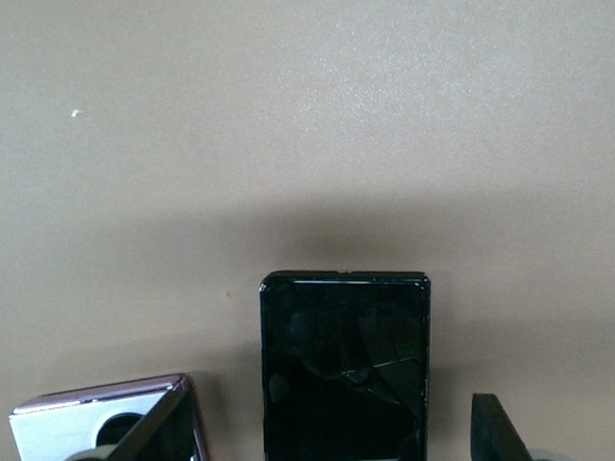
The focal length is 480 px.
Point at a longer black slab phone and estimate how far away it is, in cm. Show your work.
Location: (344, 334)
Edge pixels: (264, 391), (427, 391)
Span in the image = 427 - 264 = 163 px
Real span ≈ 6.9 cm
Depth = focal length · real span / span in the image = 480 · 6.9 / 163 = 20.3 cm
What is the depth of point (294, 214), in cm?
20.1
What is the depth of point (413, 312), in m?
0.194
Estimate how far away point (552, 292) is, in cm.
20.4
